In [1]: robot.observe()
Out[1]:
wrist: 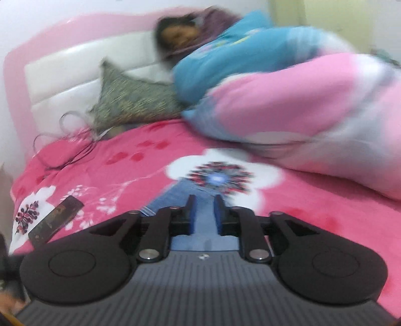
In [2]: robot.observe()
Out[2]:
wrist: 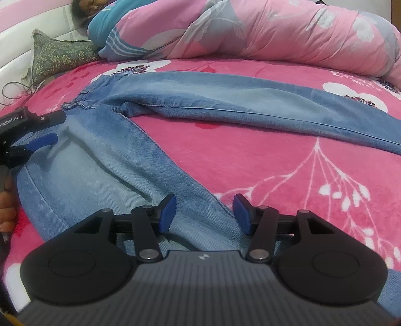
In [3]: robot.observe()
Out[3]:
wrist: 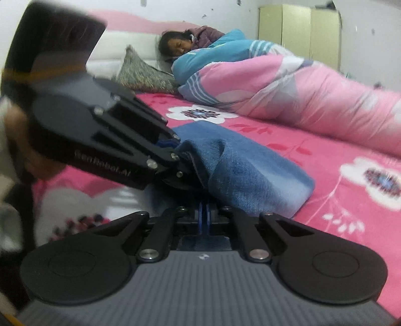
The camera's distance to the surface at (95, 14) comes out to 74.2 centimetres.
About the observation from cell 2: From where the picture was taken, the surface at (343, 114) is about 26.5 centimetres away.
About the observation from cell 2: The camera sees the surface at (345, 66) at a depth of 42.2 centimetres.
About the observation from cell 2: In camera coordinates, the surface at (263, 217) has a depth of 8.6 centimetres.
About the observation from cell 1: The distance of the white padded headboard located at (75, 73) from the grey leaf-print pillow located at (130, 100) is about 35.7 centimetres.
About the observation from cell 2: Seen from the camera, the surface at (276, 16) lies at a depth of 37.4 centimetres.
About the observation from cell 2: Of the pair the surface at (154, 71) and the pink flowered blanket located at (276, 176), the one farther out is the surface at (154, 71).
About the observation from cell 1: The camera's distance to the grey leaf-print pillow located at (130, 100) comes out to 64.1 centimetres.
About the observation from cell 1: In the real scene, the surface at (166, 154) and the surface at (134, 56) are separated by 63.6 centimetres, point to point.
